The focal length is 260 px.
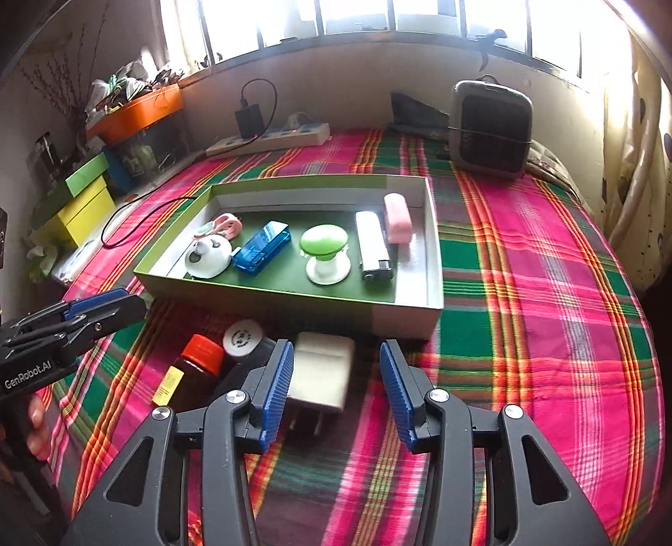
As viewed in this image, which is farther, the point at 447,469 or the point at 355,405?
the point at 355,405

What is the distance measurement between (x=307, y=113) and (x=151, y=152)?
0.385m

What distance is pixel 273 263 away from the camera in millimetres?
211

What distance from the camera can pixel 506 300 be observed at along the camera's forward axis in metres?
0.162

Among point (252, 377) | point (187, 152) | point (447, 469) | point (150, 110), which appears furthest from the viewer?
point (187, 152)

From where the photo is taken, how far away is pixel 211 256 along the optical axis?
20.3 centimetres

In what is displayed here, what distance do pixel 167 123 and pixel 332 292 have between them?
0.636 metres

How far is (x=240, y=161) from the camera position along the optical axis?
0.421 metres

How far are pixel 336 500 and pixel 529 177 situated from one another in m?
0.457

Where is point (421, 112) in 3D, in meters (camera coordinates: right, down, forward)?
(0.159, -0.313, 0.383)

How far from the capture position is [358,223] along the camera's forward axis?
0.217 m

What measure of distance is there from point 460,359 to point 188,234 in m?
0.275

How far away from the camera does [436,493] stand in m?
0.041

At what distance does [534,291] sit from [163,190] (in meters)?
0.581

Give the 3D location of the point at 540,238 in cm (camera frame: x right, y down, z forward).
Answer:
(21.2, -4.5, 20.2)

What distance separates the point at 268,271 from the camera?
0.206 m

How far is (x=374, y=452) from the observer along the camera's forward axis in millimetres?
112

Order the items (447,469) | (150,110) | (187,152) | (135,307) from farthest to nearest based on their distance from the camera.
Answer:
(187,152), (150,110), (135,307), (447,469)

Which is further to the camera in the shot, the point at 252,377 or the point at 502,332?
the point at 502,332

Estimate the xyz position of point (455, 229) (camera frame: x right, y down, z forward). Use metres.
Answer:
(0.112, -0.049, 0.220)

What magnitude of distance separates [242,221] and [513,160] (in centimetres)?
35.2

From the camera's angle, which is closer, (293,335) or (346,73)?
(293,335)

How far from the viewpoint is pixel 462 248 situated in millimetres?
203
